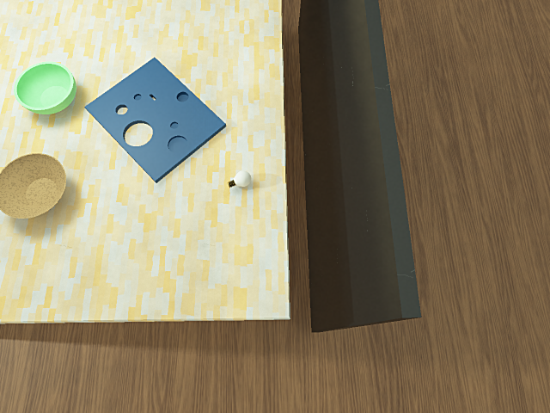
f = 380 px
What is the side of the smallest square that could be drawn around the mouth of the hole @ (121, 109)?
2.1 centimetres
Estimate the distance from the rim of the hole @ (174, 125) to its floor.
0.4 centimetres
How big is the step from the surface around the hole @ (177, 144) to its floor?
0.5 centimetres
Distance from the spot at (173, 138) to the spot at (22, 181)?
25.2 centimetres
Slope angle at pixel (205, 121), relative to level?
0 deg
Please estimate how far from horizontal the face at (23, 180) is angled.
44 deg
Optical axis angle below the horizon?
71 deg
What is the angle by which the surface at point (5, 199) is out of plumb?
41 deg
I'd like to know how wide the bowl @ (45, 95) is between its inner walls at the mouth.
9.0 centimetres
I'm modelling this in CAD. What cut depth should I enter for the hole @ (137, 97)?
0.5 centimetres
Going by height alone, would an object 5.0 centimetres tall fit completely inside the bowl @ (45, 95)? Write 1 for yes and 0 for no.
0
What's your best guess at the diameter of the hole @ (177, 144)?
3.4 centimetres
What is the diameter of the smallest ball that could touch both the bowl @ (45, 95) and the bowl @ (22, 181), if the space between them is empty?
7.9 centimetres
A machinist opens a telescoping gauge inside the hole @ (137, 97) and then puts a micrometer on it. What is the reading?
1.4 centimetres
